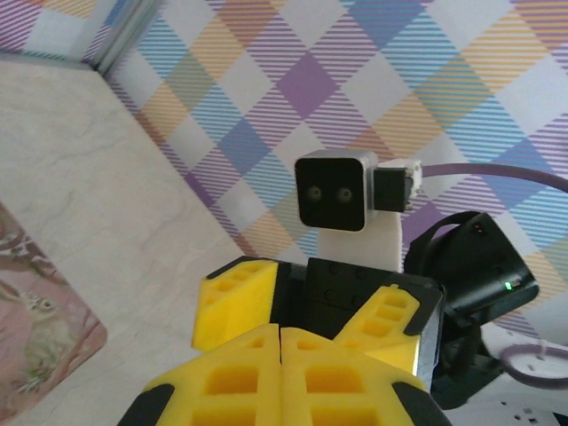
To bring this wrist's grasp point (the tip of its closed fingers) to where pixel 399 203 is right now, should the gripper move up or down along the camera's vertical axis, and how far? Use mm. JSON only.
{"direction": "up", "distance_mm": 41}

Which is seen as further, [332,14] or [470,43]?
[332,14]

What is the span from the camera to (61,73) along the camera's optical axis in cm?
62.1

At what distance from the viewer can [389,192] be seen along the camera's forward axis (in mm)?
183

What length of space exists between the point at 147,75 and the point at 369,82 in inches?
18.29

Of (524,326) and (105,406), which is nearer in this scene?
(105,406)

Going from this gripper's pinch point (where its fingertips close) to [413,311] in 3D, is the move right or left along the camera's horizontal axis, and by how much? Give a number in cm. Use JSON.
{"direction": "right", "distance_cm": 5.2}

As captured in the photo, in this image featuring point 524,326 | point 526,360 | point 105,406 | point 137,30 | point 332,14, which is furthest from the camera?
point 137,30

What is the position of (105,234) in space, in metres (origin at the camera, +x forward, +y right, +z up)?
(0.488, -0.245, -0.029)

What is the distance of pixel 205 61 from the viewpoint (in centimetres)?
69.5

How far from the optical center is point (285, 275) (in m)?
0.199

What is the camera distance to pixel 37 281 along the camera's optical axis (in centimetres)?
30.0

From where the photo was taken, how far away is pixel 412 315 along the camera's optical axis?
0.134 m

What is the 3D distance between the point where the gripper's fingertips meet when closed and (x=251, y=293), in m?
0.078

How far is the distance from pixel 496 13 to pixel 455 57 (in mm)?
77

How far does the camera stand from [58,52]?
65.4 cm

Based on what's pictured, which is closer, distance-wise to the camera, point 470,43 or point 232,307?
point 232,307

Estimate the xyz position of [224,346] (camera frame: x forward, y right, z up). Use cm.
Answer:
(7.7, -1.2, -2.9)

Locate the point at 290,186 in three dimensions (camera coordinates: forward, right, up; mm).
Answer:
(708, 24, 55)

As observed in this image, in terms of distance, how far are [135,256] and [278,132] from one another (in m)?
0.354

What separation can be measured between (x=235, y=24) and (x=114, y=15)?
245 mm

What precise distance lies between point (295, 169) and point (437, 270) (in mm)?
120

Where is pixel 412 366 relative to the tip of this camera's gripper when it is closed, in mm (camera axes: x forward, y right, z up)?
(22, 43, -15)

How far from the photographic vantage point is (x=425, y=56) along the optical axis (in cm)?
57.2

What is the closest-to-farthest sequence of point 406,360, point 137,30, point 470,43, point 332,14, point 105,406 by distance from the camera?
1. point 406,360
2. point 105,406
3. point 470,43
4. point 332,14
5. point 137,30

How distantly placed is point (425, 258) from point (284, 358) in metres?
0.198

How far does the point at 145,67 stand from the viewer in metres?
0.739
